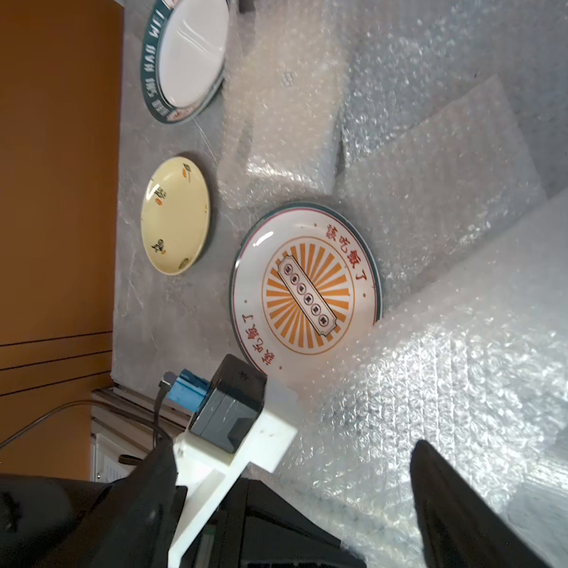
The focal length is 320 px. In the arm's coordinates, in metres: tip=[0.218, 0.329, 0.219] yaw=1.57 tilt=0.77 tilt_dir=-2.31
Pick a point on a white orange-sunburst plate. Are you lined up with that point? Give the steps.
White orange-sunburst plate: pixel (306, 291)
Spot straight below the gripper: (442, 351)
Error right in the image ≈ -0.134 m
Error up in the image ≈ 0.045 m
Image right, in the arm's axes = (cos(yaw), sin(yaw)) = (cos(1.57), sin(1.57)) = (0.001, 1.000)
Image up, in the arm's axes = (-sin(yaw), cos(yaw)) = (-1.000, 0.001)
Move = error right * image right + error up * image up = -0.134 * (0.001, 1.000) + 0.045 * (-1.000, 0.001) = (-0.045, -0.134) m
Target = tip + move = (0.218, 0.329) + (-0.045, -0.134) = (0.173, 0.195) m
Length of the move = sqrt((-0.045)^2 + (-0.134)^2) = 0.141 m
Lined up (within 0.02 m)? 0.141 >= 0.02, so no
